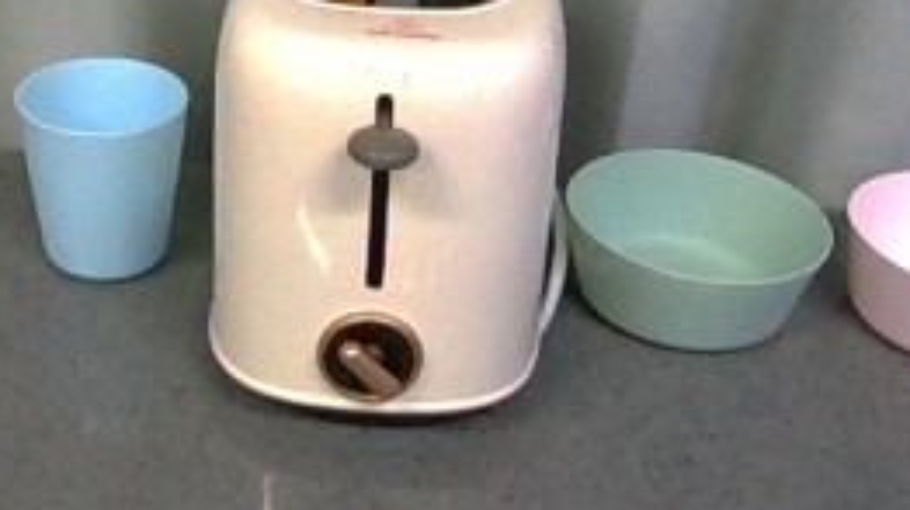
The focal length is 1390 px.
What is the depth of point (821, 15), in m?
0.686
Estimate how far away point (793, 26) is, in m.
0.701
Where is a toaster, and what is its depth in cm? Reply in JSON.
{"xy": [387, 126], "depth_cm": 46.7}
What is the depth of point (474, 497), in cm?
52.4
